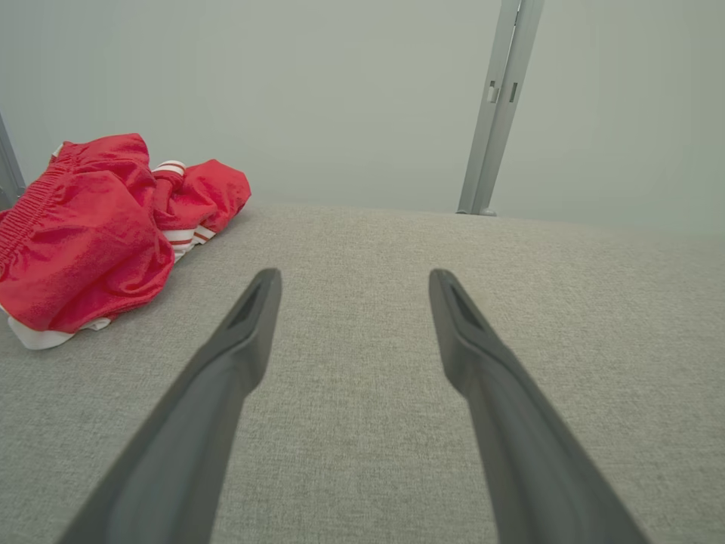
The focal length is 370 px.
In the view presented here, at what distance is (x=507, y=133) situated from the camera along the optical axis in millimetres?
738

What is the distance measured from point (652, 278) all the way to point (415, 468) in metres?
0.319

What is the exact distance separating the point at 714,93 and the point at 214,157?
993 mm

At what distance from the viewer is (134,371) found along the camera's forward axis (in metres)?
0.229

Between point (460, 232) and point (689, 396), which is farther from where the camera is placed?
point (460, 232)

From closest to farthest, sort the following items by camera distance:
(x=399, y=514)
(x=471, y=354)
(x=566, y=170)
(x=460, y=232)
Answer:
(x=471, y=354)
(x=399, y=514)
(x=460, y=232)
(x=566, y=170)

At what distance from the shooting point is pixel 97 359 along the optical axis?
0.233 metres

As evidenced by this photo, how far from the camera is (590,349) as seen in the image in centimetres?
27.2

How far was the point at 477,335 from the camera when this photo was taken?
8.3 cm

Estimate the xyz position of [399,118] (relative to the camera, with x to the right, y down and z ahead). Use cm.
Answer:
(7.2, -30.0, 71.3)

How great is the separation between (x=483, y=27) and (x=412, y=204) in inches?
13.62

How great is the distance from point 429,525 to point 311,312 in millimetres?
155

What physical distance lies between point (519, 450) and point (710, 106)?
0.990 m

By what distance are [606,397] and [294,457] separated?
19.6 cm

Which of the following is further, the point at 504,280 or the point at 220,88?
the point at 220,88

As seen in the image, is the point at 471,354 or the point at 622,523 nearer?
the point at 622,523

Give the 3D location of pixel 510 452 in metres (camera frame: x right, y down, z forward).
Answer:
(0.025, 0.030, 0.063)

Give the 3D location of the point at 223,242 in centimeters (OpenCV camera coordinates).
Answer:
(-13.9, -2.9, 36.1)

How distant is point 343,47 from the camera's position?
64.3cm

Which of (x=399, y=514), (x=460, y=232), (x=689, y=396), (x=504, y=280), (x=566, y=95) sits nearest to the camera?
(x=399, y=514)

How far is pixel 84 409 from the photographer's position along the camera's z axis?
205 millimetres

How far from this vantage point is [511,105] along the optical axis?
27.99 inches

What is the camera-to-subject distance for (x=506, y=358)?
0.077 meters
